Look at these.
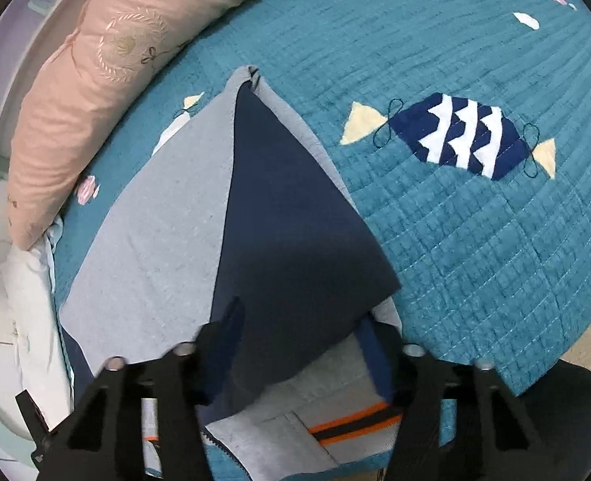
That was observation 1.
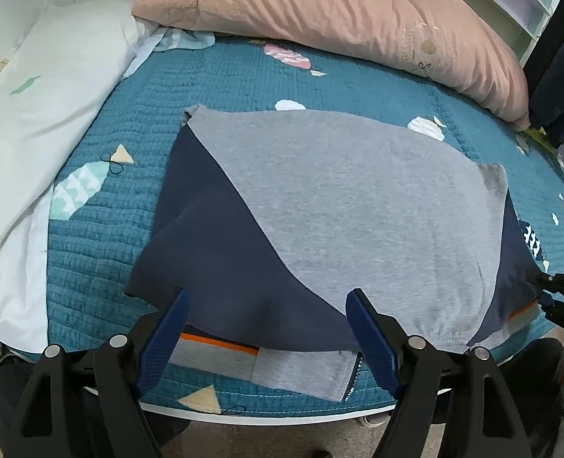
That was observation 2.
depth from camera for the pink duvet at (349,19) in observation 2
~31.2 cm.
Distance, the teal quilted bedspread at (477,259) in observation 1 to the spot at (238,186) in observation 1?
~15.8 cm.
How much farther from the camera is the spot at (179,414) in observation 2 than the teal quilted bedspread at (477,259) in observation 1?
3.6 cm.
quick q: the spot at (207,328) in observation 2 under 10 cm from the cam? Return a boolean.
False
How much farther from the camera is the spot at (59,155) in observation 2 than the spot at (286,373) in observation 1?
6.3 cm.
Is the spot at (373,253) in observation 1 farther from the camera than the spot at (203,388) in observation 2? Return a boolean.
False
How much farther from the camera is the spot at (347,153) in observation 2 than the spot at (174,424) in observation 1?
21.6 cm.
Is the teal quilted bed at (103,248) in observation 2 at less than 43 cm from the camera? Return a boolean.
True
